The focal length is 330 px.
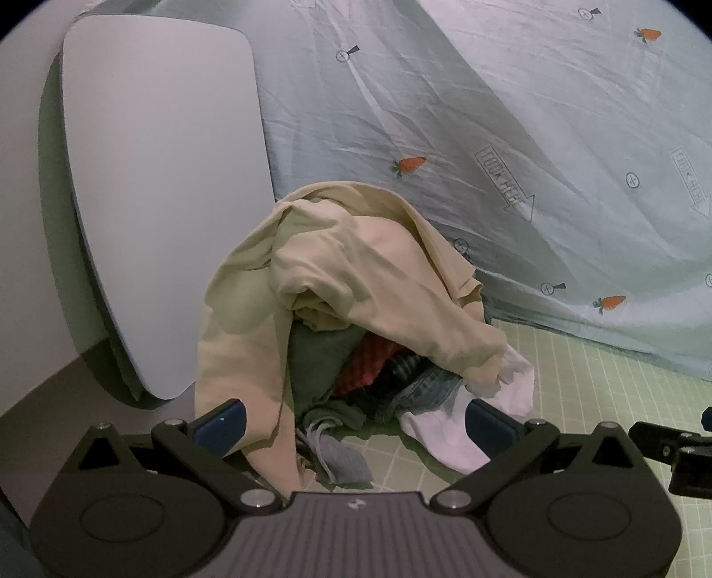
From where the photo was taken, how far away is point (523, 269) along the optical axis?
1.905 ft

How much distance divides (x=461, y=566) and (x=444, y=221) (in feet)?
2.027

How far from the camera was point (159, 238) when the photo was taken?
36.3 centimetres

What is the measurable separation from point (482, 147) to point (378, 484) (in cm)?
54.6

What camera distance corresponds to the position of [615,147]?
39.9 cm

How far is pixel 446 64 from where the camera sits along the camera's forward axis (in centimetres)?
43.5

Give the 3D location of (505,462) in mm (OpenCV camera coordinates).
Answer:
(35, 34, 73)

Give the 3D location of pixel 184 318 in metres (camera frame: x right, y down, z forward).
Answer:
(-0.260, -0.012, 0.428)

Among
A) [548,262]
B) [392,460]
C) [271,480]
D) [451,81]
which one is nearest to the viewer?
[271,480]

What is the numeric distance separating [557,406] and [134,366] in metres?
0.613

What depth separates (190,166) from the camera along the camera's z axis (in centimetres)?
39.1

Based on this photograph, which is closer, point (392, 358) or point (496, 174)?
point (392, 358)

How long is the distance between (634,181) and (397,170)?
0.459m

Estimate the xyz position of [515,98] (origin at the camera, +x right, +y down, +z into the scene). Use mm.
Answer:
(253, -386, 424)

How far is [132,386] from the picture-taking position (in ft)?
1.184

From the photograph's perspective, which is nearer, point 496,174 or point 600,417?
point 600,417

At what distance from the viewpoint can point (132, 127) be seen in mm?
278

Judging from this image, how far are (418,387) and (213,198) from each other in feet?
1.335

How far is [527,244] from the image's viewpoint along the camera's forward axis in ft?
1.809

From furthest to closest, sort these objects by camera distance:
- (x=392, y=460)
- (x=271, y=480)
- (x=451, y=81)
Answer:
(x=451, y=81)
(x=392, y=460)
(x=271, y=480)

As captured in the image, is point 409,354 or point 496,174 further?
point 496,174

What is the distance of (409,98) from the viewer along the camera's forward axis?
1.625 ft

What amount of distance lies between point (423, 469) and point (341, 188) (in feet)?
1.243
